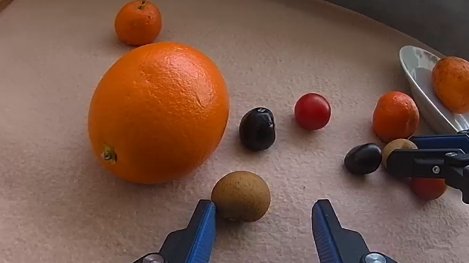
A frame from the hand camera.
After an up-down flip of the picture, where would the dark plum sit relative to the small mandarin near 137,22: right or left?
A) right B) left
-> A)
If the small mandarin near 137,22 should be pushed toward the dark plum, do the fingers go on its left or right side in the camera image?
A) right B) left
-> B)
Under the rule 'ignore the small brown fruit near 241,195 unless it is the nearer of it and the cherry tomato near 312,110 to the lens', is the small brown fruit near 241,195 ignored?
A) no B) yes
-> A)
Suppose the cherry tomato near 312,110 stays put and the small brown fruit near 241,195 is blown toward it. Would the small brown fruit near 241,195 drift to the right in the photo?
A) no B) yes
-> B)
